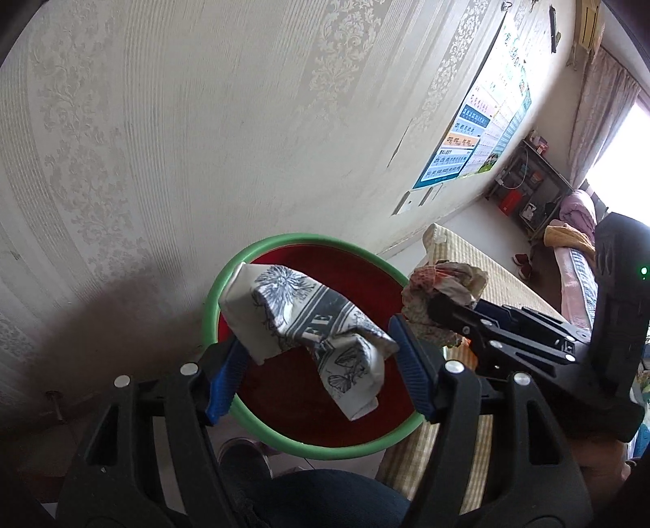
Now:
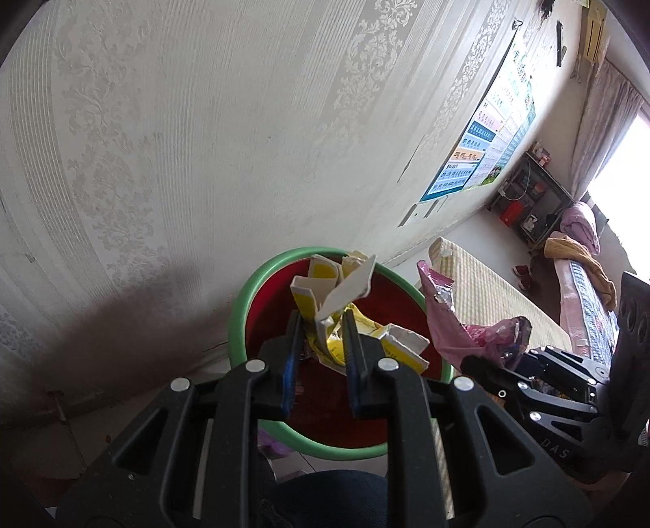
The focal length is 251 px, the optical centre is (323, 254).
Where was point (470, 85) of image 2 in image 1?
[460, 66]
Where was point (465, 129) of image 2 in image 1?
[457, 113]
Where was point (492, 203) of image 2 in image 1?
[490, 192]
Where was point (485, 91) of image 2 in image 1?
[476, 73]
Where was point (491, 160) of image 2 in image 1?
[487, 147]
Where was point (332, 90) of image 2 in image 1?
[306, 71]
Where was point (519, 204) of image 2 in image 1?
[517, 193]
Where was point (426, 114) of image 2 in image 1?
[413, 95]
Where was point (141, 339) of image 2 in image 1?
[130, 335]
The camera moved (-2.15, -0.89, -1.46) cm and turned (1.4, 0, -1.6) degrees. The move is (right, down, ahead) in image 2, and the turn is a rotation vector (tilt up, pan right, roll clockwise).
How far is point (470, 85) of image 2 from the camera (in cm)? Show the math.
Match in image 1: (460, 66)
Lens distortion: too large to triangulate
Depth ≈ 35.2 cm
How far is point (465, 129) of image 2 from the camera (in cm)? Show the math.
Match in image 1: (457, 113)
Lens distortion: too large to triangulate
Depth ≈ 48.9 cm
